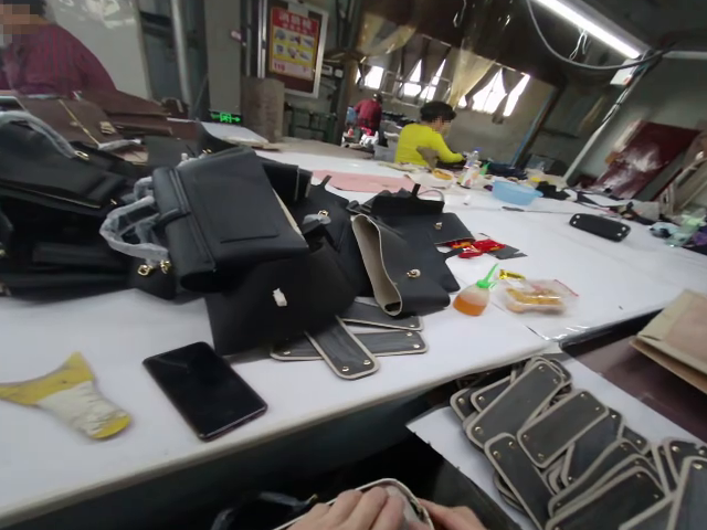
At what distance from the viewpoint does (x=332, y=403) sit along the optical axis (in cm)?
40.5

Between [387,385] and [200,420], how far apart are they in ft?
0.742

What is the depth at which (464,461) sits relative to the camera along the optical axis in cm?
42.7

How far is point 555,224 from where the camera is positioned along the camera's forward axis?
1503 mm

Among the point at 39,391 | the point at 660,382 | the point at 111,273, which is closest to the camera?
the point at 39,391

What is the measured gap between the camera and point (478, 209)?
1462mm

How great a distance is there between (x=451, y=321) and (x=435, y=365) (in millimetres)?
151

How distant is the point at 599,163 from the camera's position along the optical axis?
237.24 inches

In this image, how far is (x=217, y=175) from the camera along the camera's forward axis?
510 millimetres

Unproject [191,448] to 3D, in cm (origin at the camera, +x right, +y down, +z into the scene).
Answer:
(-16.6, 25.1, 34.4)

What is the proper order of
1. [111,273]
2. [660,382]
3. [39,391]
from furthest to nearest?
1. [660,382]
2. [111,273]
3. [39,391]

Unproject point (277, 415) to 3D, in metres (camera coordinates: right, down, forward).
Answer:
(-0.086, 0.231, 0.381)

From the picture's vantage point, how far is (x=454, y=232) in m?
1.001

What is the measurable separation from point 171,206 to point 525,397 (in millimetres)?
638

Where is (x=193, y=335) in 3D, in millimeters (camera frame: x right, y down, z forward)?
(-217, 131, 487)

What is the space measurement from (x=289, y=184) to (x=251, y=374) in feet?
1.452

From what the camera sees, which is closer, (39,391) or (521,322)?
(39,391)

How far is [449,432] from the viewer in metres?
0.466

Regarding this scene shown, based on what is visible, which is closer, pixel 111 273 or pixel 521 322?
pixel 111 273

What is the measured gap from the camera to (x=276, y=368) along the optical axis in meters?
0.453

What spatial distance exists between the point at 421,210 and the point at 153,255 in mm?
784

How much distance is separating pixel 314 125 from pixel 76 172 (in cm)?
344.0
